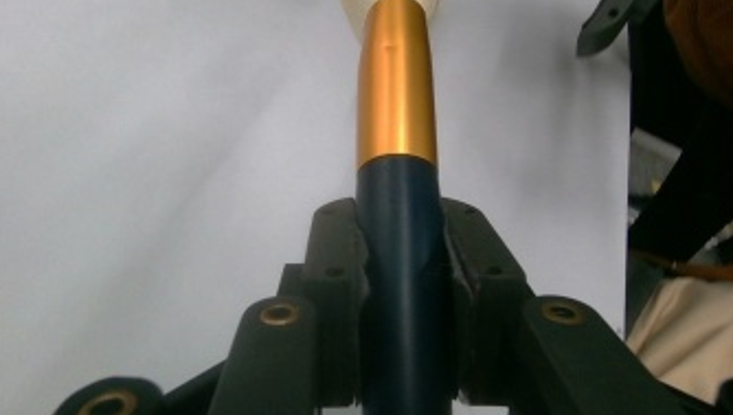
- Work out whether point x=299, y=225 or point x=598, y=192 is the more distant one.
1) point x=299, y=225
2) point x=598, y=192
- 2) point x=598, y=192
- Using depth, how far is point x=299, y=113 from point x=598, y=192?
1) 28 cm
2) 16 cm
- 2) 16 cm
- How far do you reckon point x=729, y=275 is from point x=299, y=225?
1) 33 cm
2) 18 cm
- 1) 33 cm
- how far away is point x=299, y=113 from the camera in this shot
1) 159 cm
2) 22 cm
3) 82 cm
4) 43 cm
- 2) 22 cm
- How much is the distance from point x=117, y=18 to point x=466, y=49?
1) 20 cm
2) 30 cm
- 1) 20 cm
- closest to cam between point x=729, y=275 and point x=181, y=66?
1) point x=181, y=66
2) point x=729, y=275
- 1) point x=181, y=66
- How far does the camera sit from point x=466, y=49?
1) 30 cm
2) 64 cm
- 1) 30 cm
- Give the depth of point x=117, y=18 relative to the camera.
1) 22 cm
2) 101 cm
3) 47 cm
4) 215 cm
- 1) 22 cm
